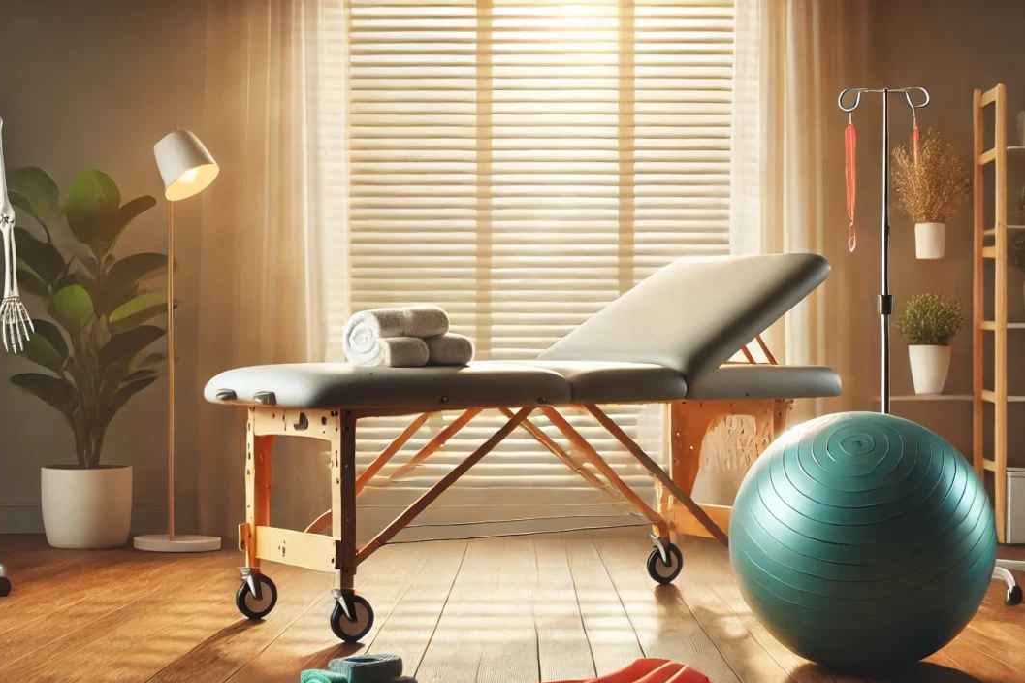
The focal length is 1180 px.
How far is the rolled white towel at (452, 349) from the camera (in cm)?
246.1
